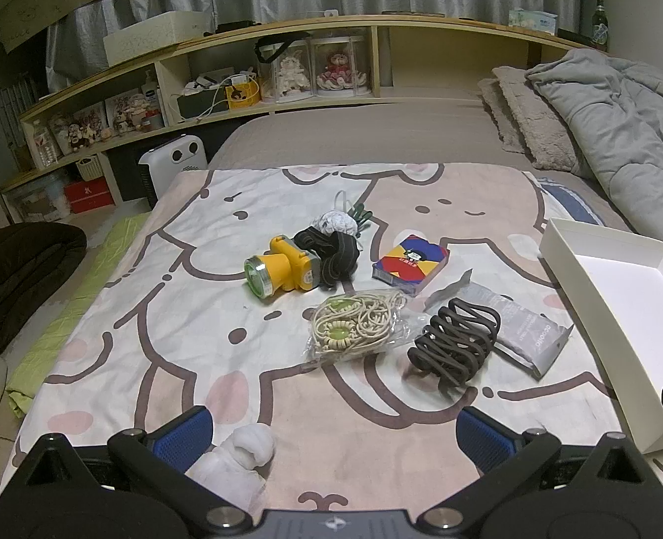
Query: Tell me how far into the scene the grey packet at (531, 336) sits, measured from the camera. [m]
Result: Maybe 0.329m.
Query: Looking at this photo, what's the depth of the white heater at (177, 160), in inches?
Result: Maybe 41.8in.
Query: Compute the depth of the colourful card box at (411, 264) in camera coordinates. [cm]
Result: Roughly 43.2cm from the viewpoint.
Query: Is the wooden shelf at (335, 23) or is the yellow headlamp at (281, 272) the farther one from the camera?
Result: The wooden shelf is the farther one.
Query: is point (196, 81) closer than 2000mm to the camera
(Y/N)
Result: Y
